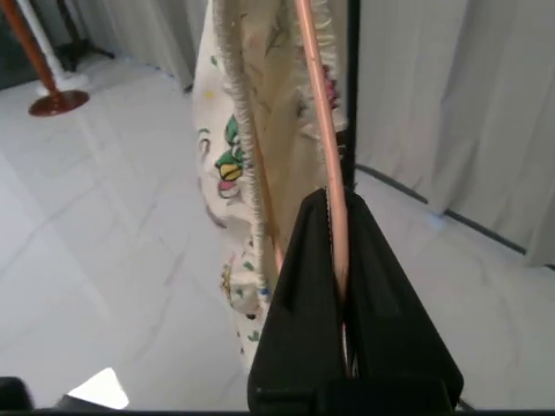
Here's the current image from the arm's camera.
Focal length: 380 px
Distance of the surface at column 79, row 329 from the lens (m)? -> 1.294 metres.
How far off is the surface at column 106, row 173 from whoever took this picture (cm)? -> 200.9 centimetres.
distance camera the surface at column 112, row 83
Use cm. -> 292.6 centimetres.
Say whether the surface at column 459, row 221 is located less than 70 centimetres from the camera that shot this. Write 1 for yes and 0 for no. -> 0
